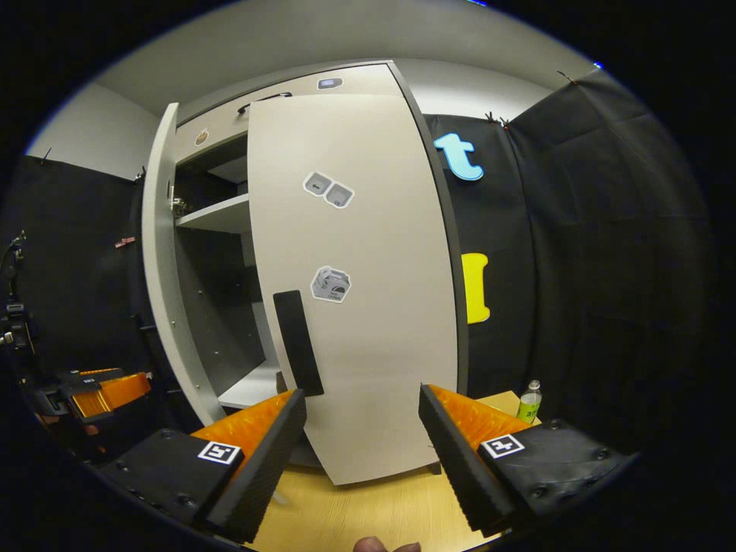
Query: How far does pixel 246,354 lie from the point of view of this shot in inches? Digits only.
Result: 23.1
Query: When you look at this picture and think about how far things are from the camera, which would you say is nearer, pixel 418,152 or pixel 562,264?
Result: pixel 418,152
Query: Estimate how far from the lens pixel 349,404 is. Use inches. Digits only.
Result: 13.3
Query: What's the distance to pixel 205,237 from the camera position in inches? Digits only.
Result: 19.5
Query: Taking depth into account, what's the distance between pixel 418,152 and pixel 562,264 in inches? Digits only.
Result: 34.1
